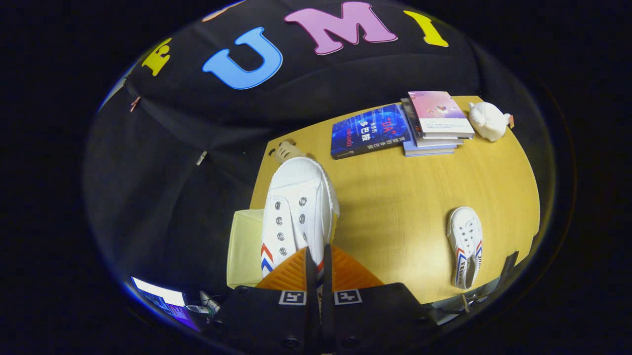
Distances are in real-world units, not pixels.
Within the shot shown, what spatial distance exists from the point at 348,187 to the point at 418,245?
0.283 metres

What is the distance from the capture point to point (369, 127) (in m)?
0.489

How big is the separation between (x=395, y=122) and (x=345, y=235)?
1.375ft

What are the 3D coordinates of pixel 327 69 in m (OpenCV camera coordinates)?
(0.025, -0.534, 0.495)

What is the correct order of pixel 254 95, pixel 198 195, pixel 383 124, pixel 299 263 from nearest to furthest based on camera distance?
pixel 299 263 < pixel 383 124 < pixel 254 95 < pixel 198 195

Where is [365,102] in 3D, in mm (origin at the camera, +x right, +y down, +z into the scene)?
(204, -435, 641)

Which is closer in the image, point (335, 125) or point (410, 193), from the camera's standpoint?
point (410, 193)

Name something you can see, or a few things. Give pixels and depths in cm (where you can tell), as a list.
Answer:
- wooden table (404,197): 39.2 cm
- small white figurine (489,121)
- cream storage box (244,246): 42.2 cm
- blue book (370,130): 47.9 cm
- white canvas shoe (296,207)

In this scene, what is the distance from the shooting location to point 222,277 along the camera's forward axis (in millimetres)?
712

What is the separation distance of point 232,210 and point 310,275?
1.046 meters

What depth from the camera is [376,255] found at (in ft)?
1.161

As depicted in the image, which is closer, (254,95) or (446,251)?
(446,251)

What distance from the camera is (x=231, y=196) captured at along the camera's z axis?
98.2 cm

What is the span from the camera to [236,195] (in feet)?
3.321

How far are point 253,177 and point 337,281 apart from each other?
1125 millimetres

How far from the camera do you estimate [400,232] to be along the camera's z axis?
35.5cm

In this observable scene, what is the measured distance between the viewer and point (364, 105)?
0.660 metres

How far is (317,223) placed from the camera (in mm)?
141
